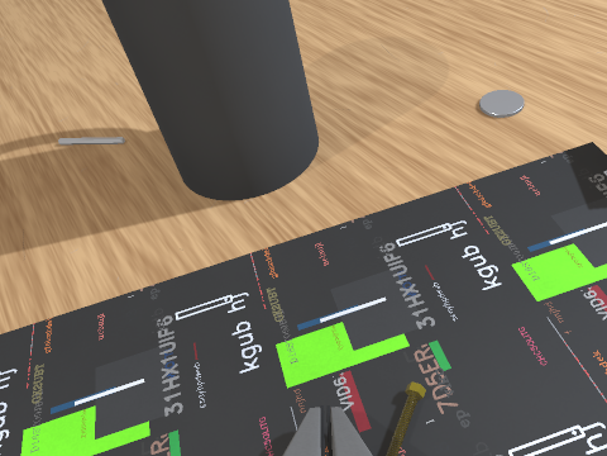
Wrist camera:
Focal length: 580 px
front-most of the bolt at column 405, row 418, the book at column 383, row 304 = the bolt
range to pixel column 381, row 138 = 0.28 meters
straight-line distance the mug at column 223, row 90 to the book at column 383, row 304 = 0.11 meters
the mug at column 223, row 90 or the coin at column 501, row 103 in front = the mug
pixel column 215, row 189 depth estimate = 0.27 meters
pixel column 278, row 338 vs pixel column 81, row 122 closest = pixel column 278, row 338
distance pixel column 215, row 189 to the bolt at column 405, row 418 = 0.15 meters
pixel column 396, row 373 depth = 0.17 meters
